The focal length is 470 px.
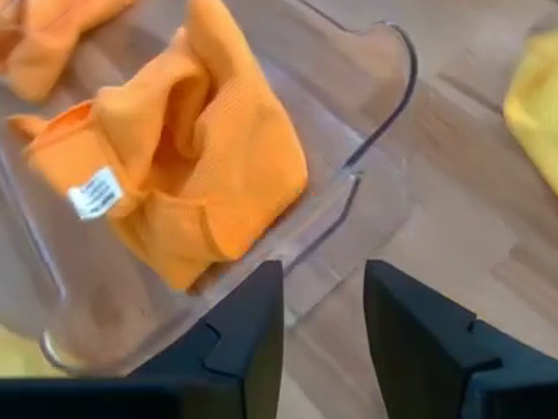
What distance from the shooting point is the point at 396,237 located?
0.805 feet

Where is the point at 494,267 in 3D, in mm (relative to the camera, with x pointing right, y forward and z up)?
(102, 223, -27)

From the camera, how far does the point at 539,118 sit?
0.765 ft

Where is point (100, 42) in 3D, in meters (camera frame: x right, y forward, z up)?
(-0.151, 0.395, 0.141)

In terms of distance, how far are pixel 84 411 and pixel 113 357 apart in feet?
0.861

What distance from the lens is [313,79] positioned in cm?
30.4

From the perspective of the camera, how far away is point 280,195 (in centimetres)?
25.5

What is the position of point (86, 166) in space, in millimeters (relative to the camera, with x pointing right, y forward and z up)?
(-102, 248, 23)

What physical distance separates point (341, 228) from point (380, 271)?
6.29 inches

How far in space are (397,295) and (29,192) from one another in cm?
34.2

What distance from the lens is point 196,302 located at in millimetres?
270

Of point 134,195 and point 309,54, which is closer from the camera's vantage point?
point 134,195

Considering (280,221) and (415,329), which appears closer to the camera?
(415,329)

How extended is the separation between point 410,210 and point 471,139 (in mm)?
51

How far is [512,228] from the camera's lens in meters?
0.227

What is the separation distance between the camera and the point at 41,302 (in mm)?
308

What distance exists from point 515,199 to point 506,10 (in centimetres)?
12.2

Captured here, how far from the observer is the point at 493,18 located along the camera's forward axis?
275mm

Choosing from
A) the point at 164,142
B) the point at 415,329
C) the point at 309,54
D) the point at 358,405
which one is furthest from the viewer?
the point at 309,54

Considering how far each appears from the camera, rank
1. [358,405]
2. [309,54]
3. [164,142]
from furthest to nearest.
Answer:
[309,54]
[164,142]
[358,405]

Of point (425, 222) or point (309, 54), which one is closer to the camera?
point (425, 222)

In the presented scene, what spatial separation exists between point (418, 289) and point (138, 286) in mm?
230

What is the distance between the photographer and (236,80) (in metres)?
0.235
